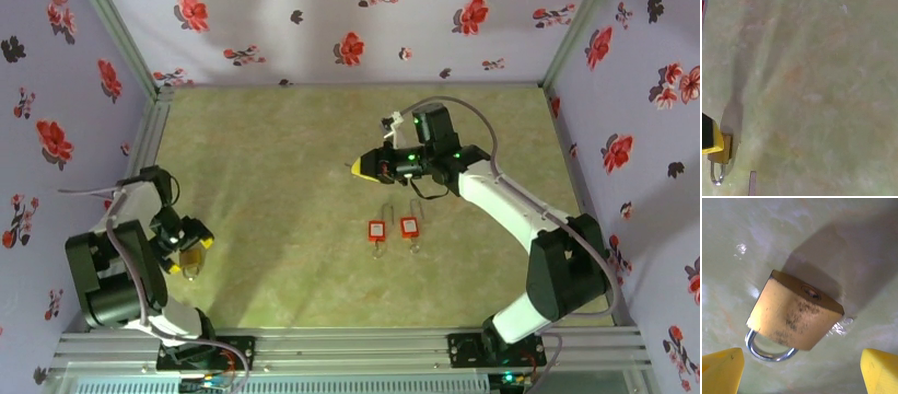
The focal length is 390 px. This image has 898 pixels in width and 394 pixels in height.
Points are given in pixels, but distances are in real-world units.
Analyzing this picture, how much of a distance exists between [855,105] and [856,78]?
0.024 meters

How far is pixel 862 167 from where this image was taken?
0.340 meters

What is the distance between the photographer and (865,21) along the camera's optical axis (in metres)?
0.357

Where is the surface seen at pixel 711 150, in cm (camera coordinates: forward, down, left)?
(46.4, 6.4, 10.8)

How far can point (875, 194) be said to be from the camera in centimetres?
32.7

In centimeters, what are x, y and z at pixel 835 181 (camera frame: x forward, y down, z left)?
(36.1, 7.7, -3.2)

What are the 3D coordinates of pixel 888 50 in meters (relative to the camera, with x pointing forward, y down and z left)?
(0.334, -0.037, -0.069)

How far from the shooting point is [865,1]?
360 millimetres

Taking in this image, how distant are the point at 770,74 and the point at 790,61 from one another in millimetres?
37

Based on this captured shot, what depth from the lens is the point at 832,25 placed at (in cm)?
38.9

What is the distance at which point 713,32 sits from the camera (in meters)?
0.587

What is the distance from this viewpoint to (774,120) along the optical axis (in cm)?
44.5

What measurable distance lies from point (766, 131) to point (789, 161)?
56 mm

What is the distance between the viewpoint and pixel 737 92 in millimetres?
513

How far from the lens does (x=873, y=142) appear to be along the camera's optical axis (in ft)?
1.096
